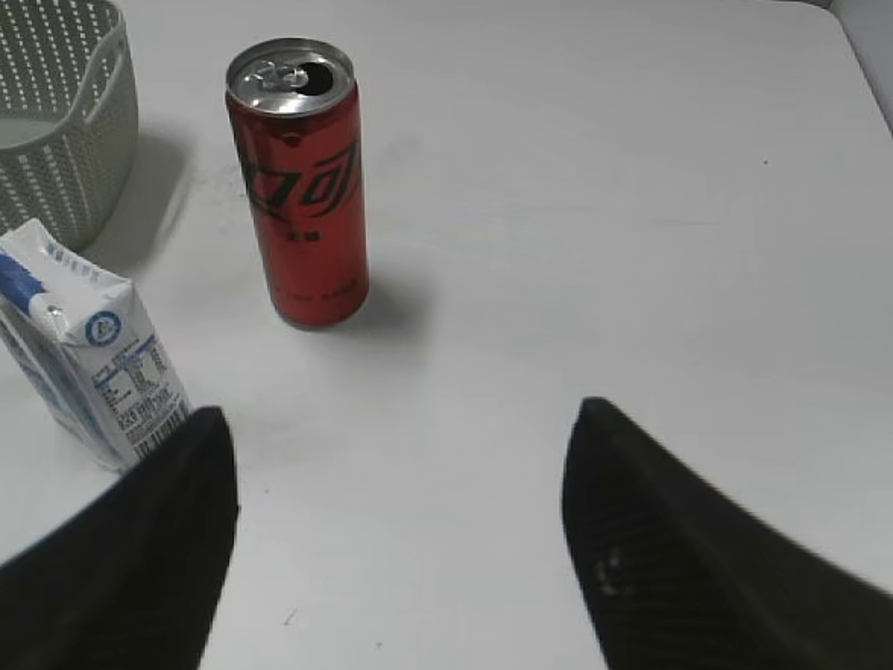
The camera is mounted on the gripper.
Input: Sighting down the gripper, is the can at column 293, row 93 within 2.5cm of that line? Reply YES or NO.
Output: NO.
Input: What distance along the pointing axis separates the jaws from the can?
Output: About 20.4cm along the axis.
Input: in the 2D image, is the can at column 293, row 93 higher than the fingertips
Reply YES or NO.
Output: YES.
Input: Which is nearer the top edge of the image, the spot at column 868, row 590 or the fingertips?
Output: The fingertips are closer to the top edge than the spot at column 868, row 590.
